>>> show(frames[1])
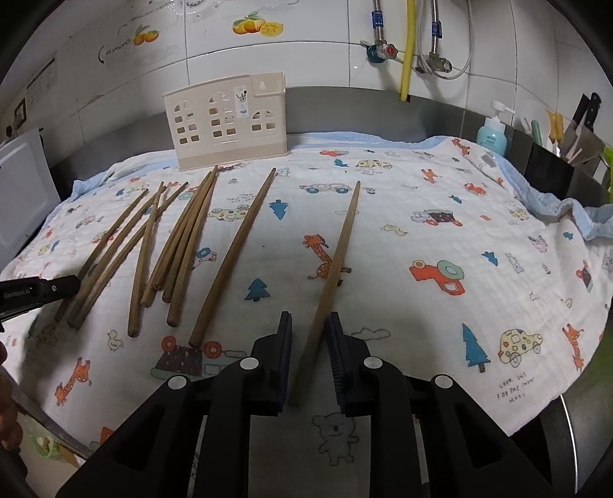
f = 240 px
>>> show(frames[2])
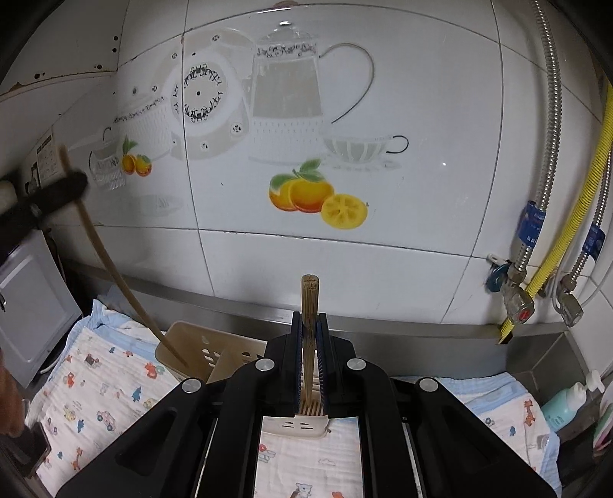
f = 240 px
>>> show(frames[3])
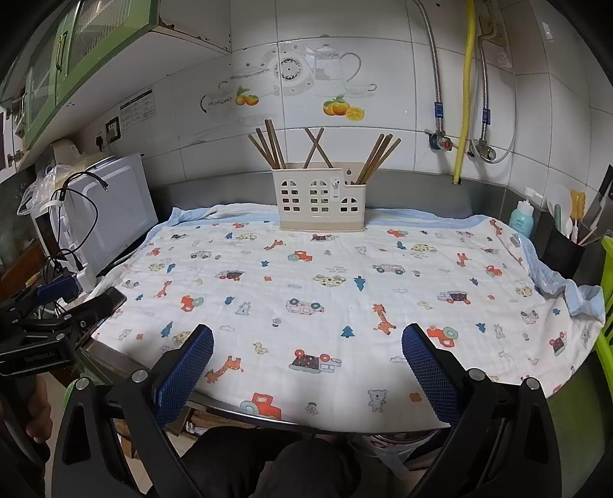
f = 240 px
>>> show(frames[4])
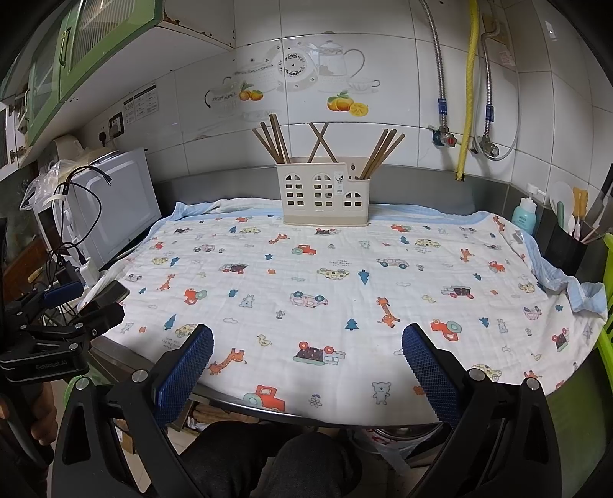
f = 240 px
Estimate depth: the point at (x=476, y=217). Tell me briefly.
Around 0.492 metres.
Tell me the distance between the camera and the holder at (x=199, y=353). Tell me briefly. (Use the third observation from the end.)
Around 0.270 metres.
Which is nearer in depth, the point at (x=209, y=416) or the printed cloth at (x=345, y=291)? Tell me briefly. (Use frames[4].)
the printed cloth at (x=345, y=291)
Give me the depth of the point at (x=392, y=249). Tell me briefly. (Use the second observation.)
The point at (x=392, y=249) sits about 0.241 metres away.
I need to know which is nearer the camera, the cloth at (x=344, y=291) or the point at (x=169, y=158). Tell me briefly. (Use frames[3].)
That's the cloth at (x=344, y=291).
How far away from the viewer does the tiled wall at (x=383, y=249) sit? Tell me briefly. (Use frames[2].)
The tiled wall at (x=383, y=249) sits about 0.244 metres away.
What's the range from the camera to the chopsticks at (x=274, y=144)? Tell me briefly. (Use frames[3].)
Its depth is about 0.425 metres.
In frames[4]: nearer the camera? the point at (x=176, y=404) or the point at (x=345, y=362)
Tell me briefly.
The nearer one is the point at (x=176, y=404).
